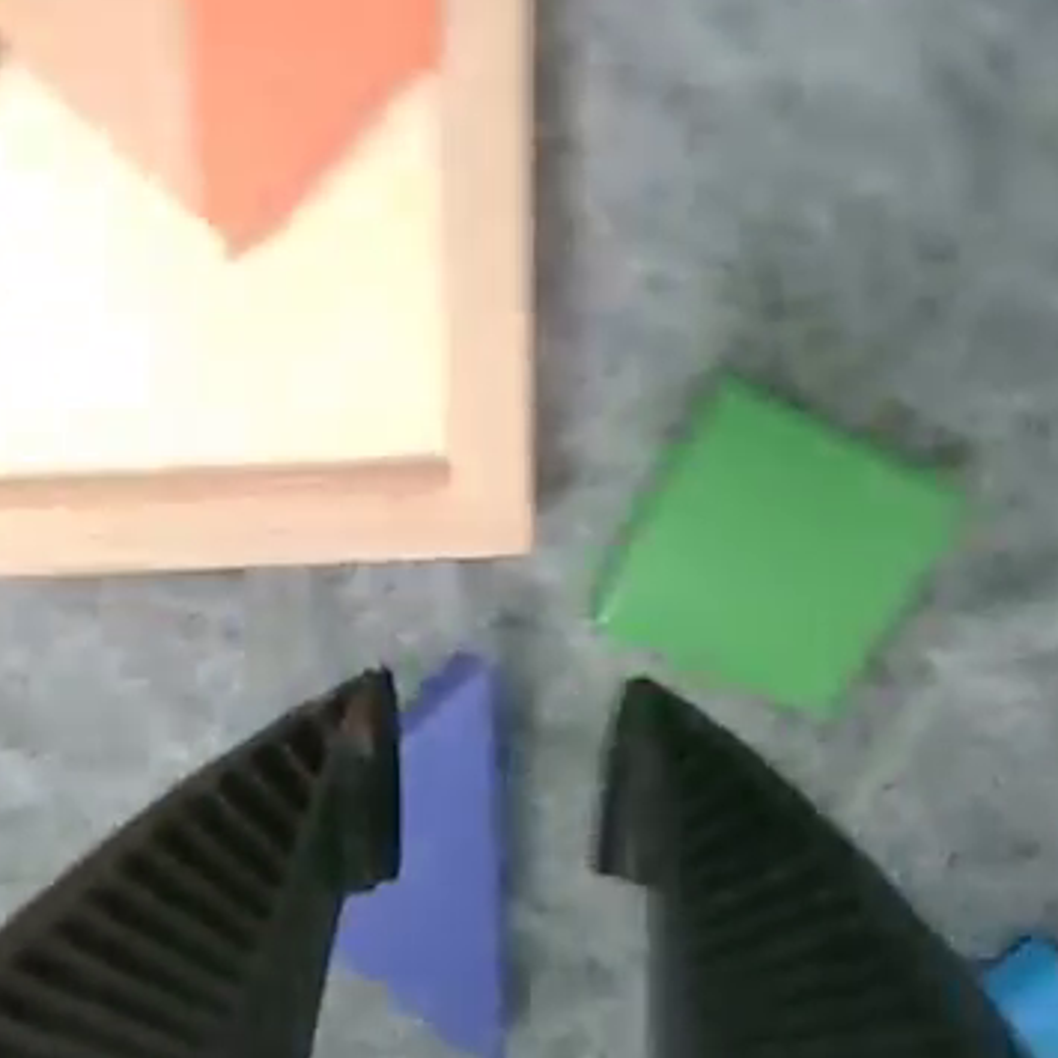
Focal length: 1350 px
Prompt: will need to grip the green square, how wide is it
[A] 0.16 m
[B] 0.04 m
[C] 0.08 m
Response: B

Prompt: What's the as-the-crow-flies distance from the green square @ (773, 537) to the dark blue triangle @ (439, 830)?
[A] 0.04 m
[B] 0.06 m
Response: B

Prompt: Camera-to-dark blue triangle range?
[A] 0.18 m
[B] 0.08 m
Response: A

